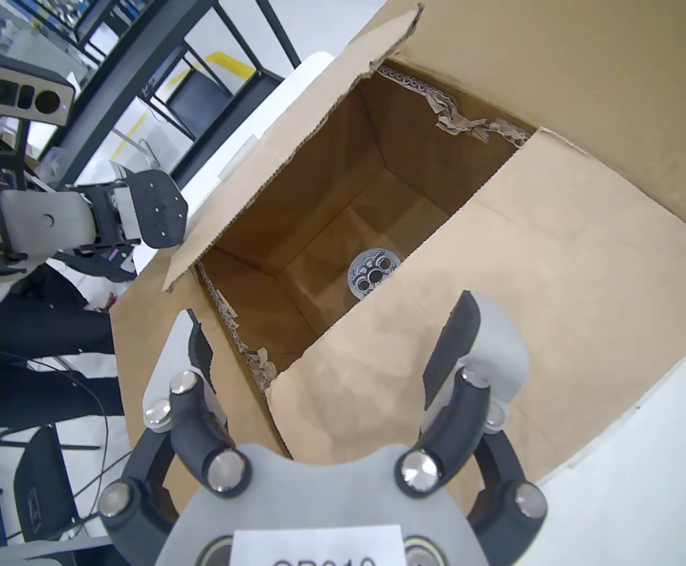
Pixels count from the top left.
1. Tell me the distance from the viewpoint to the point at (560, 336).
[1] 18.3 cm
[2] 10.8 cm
[2]
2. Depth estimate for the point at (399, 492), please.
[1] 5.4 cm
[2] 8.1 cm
[1]
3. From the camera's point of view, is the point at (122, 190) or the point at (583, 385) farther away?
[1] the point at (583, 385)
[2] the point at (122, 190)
[2]
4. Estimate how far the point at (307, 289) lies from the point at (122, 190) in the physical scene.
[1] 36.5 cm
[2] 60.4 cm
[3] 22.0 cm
[3]
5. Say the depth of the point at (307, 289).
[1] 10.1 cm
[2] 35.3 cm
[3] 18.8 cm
[2]
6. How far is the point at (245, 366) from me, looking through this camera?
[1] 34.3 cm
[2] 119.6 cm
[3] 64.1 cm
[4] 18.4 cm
[4]
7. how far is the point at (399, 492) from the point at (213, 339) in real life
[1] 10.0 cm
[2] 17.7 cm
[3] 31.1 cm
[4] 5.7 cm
[2]
